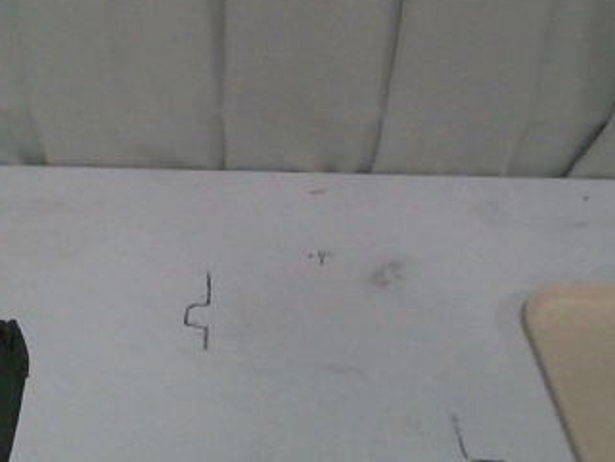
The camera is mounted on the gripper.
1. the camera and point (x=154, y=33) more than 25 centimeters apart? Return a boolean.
True
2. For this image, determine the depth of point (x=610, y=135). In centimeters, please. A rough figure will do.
Approximately 60 centimeters.
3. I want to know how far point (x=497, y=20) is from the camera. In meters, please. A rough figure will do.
I'd say 0.51 meters.
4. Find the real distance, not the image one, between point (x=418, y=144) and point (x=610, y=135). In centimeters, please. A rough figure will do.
roughly 15 centimeters
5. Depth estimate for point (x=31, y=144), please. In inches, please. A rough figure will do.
Its depth is about 23 inches.
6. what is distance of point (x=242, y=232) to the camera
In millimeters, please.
About 545 millimeters.
